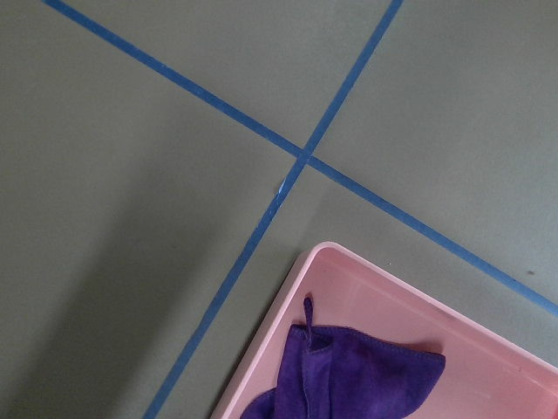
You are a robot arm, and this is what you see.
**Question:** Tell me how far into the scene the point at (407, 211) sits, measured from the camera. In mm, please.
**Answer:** Roughly 403 millimetres

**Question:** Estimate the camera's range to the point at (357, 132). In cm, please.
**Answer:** Roughly 40.2 centimetres

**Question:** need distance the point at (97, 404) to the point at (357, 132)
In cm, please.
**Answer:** Roughly 35.5 centimetres

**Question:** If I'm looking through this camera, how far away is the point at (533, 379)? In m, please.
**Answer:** Roughly 0.404 metres

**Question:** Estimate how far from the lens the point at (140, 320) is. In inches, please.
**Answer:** Roughly 14.7 inches

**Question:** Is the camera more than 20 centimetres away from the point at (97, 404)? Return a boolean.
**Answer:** True

